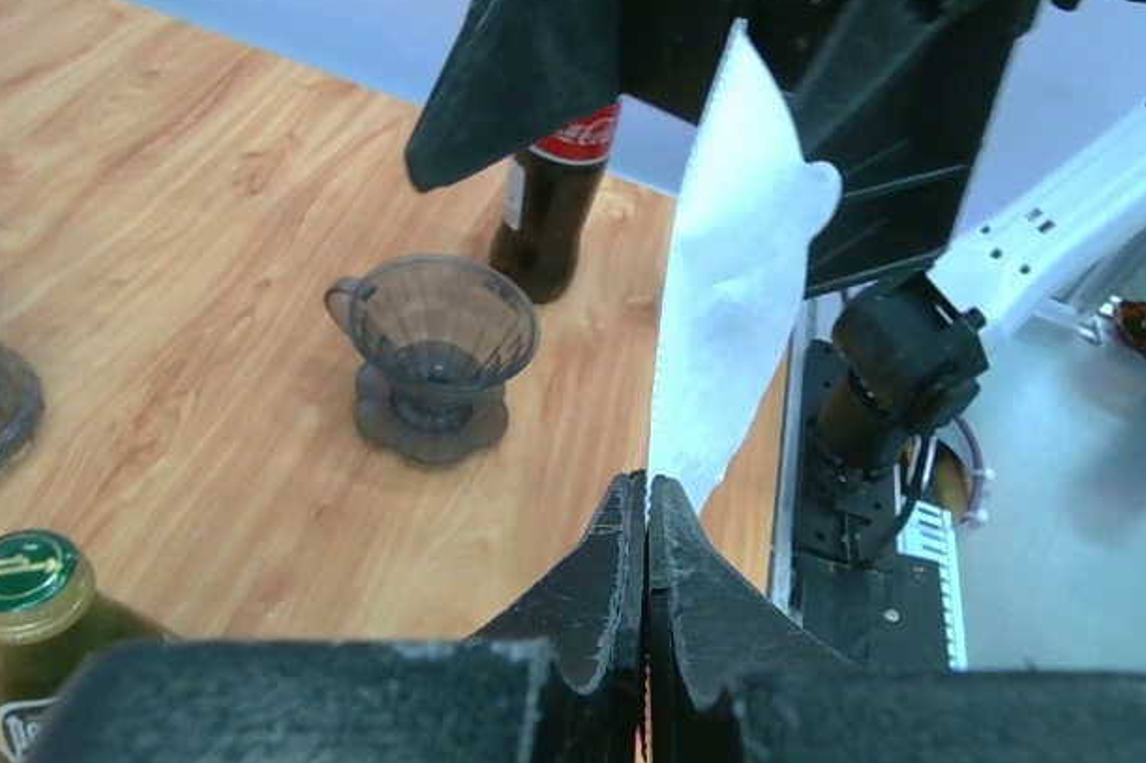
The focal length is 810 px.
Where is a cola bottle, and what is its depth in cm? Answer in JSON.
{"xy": [557, 167], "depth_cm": 51.1}
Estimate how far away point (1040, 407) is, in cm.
69.0
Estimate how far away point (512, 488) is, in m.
0.491
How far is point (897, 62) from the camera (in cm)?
15.3
